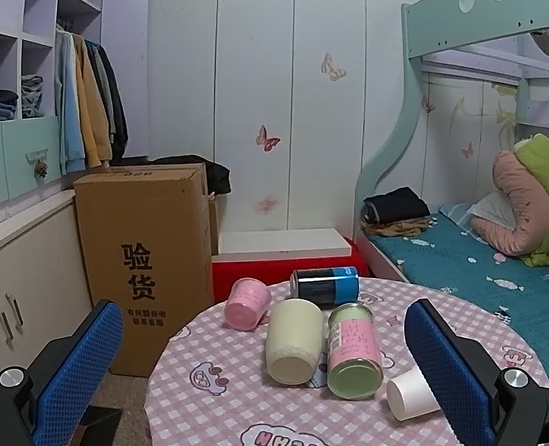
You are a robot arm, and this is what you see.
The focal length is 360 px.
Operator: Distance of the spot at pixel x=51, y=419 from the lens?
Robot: 6.2 cm
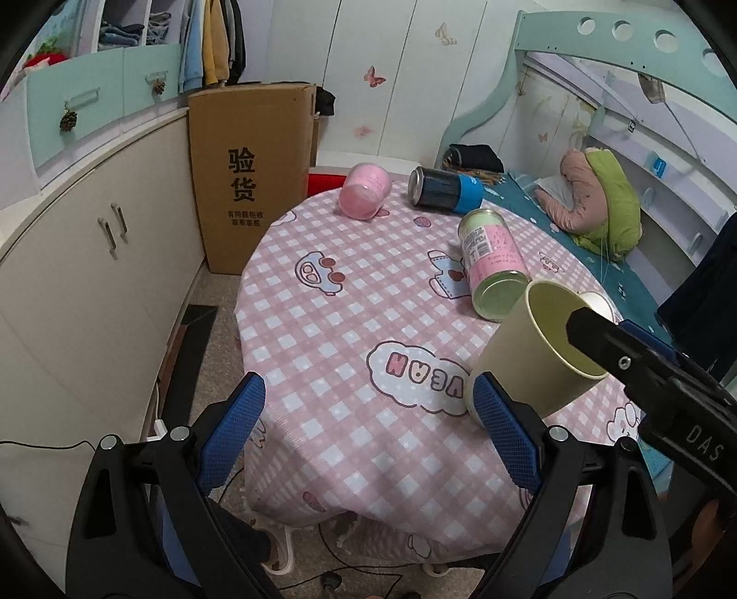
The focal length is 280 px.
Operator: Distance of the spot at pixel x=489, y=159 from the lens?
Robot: 138.7 cm
